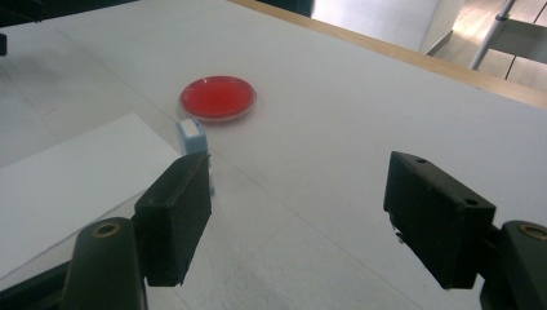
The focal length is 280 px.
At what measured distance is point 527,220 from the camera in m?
0.207

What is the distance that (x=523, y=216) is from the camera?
21.0cm

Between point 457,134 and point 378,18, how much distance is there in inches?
60.68

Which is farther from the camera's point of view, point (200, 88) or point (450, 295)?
point (200, 88)

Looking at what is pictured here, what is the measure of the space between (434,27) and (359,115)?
5.438ft

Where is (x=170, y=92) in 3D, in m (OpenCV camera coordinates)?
(-0.117, -0.071, 0.322)

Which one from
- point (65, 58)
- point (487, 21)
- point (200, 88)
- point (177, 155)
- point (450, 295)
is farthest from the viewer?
point (487, 21)

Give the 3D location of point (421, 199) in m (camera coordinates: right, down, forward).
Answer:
(0.043, 0.013, 0.081)

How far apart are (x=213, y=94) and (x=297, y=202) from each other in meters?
0.153

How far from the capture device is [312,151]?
0.837 ft

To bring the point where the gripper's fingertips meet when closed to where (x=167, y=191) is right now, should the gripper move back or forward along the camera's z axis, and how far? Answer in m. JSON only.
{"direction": "back", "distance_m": 0.039}

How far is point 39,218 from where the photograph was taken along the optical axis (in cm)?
19.8

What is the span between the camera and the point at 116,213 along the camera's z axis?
8.01 inches

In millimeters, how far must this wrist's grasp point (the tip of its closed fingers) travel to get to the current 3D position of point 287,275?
93

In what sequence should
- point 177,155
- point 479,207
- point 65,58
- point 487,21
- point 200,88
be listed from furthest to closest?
point 487,21 → point 65,58 → point 200,88 → point 177,155 → point 479,207

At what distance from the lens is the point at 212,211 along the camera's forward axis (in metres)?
0.208

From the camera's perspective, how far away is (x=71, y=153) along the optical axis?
0.247 metres

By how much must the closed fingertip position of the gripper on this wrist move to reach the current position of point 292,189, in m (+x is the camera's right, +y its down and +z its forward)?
(0.006, 0.021, 0.111)

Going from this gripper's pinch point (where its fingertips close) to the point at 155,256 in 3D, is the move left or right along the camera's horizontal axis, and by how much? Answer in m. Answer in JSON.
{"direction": "left", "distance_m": 0.038}

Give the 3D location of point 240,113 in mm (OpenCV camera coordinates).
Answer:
(-32, -40, 274)

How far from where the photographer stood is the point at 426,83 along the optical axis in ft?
1.139

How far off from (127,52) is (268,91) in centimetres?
22.2

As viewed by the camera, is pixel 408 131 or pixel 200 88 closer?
pixel 408 131

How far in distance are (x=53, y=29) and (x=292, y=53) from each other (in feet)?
1.248

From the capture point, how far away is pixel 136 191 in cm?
21.8

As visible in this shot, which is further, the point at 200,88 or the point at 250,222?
the point at 200,88

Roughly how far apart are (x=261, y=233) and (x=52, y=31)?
47.8 cm
